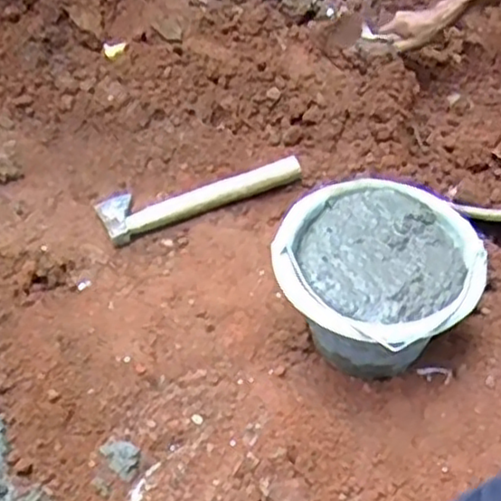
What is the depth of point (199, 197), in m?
1.100
